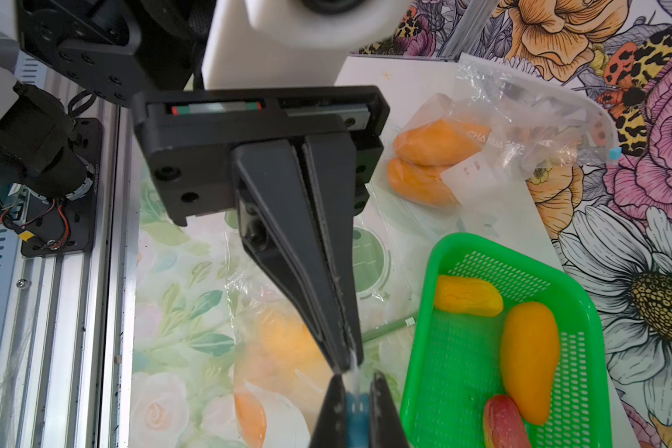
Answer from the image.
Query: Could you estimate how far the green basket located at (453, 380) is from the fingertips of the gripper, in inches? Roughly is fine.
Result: 16 inches
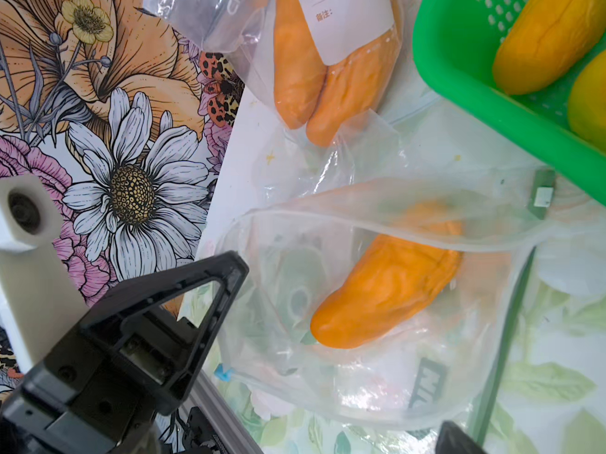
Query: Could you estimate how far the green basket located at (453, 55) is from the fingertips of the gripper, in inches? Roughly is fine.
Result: 10 inches
